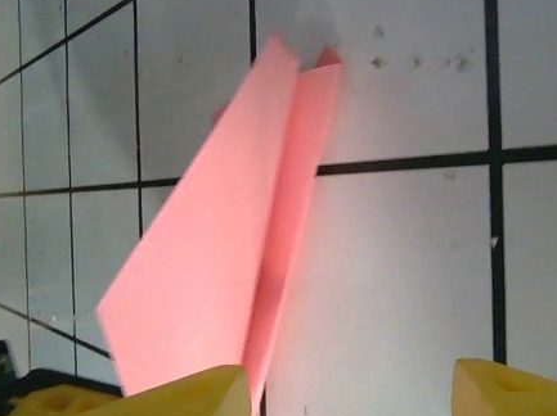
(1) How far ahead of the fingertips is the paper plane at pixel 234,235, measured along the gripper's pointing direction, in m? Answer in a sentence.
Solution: The forward distance from the fingertips along the gripper's axis to the paper plane at pixel 234,235 is 0.081 meters.
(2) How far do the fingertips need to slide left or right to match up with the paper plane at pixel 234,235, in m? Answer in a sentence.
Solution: The left/right gap between the gripper fingers and the paper plane at pixel 234,235 measures 0.037 meters to the left.
